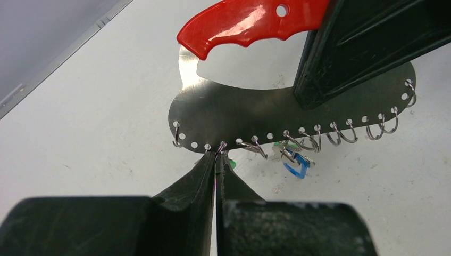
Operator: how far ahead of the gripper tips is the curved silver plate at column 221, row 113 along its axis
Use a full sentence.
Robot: The axial distance from the jaws to the curved silver plate is 0.7 inches.
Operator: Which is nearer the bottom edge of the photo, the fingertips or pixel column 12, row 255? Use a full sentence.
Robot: Pixel column 12, row 255 is nearer the bottom of the photo than the fingertips.
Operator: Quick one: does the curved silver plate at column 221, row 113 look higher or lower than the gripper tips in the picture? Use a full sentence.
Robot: In the picture, the curved silver plate at column 221, row 113 appears higher than the gripper tips.
